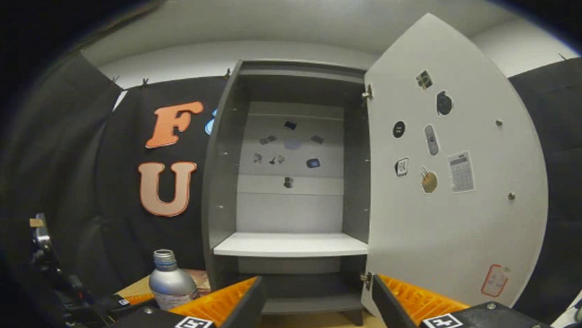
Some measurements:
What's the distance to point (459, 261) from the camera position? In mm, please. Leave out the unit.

180

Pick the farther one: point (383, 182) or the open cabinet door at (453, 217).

point (383, 182)

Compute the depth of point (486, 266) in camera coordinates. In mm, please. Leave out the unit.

137

